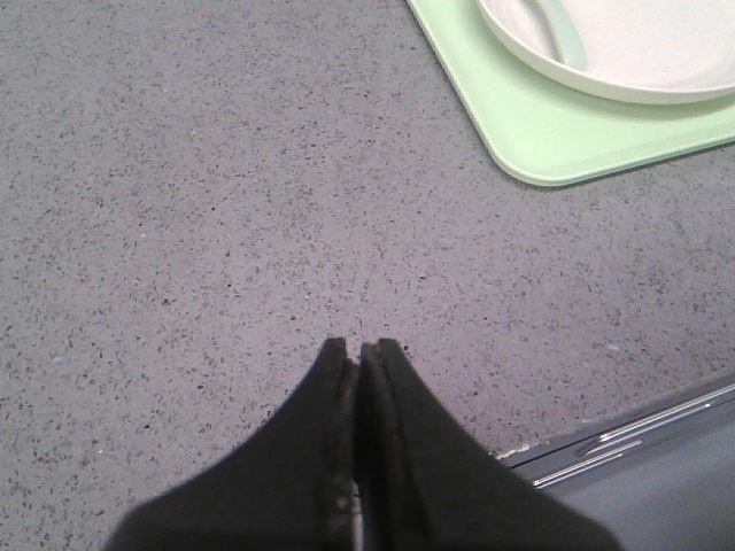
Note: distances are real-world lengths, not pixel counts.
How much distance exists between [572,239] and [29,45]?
391 mm

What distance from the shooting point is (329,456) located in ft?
0.241

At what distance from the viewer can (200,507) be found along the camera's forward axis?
2.40 inches

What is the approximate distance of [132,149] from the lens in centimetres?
35.3

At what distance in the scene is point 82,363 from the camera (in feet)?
0.923

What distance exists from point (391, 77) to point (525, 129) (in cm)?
9.8

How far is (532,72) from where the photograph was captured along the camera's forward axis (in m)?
0.386

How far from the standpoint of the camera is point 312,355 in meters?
0.284

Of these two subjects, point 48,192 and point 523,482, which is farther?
point 48,192

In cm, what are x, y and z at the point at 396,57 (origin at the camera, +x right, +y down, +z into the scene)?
(2.0, -13.5, 39.8)

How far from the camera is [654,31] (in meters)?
0.406

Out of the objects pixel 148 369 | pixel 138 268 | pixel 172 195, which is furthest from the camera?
pixel 172 195

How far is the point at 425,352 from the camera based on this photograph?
0.935 ft

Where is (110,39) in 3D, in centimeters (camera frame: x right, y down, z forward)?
(-18.4, -15.1, 40.7)

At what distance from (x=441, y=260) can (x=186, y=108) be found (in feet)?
0.647

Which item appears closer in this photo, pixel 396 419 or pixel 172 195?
pixel 396 419

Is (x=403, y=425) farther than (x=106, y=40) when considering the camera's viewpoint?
No

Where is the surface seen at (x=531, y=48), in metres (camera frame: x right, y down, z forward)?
(0.104, -0.128, 0.361)

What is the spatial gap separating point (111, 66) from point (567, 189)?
0.315m

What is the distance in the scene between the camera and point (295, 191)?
0.337 m

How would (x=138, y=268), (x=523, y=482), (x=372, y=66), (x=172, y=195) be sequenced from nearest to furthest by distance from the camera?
(x=523, y=482), (x=138, y=268), (x=172, y=195), (x=372, y=66)

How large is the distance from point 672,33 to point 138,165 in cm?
37.7

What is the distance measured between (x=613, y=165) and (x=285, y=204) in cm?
19.6
